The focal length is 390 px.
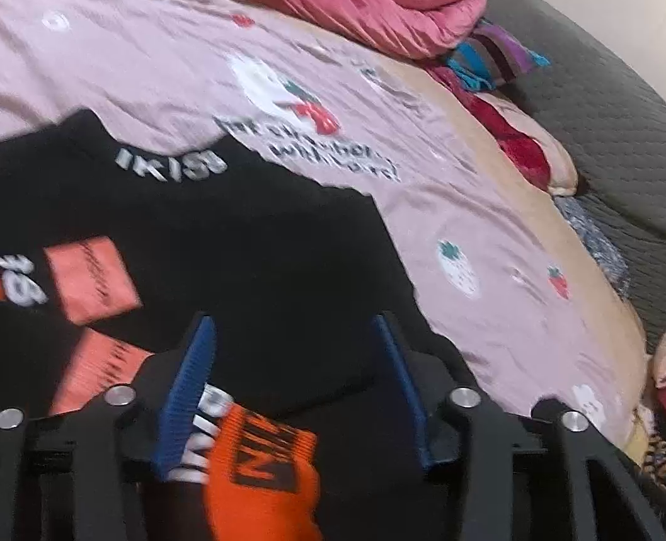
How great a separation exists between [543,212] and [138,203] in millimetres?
943

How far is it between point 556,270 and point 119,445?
0.710 metres

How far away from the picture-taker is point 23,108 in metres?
0.200

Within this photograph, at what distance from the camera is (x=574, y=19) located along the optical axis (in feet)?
4.332

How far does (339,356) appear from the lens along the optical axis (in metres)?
0.246

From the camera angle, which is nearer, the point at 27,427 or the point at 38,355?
the point at 27,427

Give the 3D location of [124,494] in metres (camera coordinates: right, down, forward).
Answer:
(-0.034, 0.039, 0.051)

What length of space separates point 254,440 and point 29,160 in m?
0.214

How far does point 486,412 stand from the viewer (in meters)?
0.077

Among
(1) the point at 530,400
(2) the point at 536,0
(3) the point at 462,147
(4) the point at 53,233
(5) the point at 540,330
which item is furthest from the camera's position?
(2) the point at 536,0

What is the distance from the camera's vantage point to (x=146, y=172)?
0.245 meters

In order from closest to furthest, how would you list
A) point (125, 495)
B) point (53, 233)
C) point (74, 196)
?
point (125, 495), point (53, 233), point (74, 196)

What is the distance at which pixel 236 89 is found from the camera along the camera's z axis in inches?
15.60

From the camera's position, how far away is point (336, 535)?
0.165 meters

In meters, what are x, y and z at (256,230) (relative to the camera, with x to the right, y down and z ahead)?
(-0.055, -0.028, 0.274)

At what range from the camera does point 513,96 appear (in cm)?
134.9

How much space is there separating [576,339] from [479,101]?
0.954 meters

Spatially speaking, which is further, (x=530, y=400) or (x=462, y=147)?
(x=462, y=147)

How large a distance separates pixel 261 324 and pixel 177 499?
116mm

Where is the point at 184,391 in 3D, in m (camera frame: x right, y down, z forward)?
(-0.035, 0.030, 0.087)

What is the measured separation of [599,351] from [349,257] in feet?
1.715

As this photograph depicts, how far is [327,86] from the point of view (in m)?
0.544

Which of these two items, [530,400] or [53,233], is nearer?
[53,233]
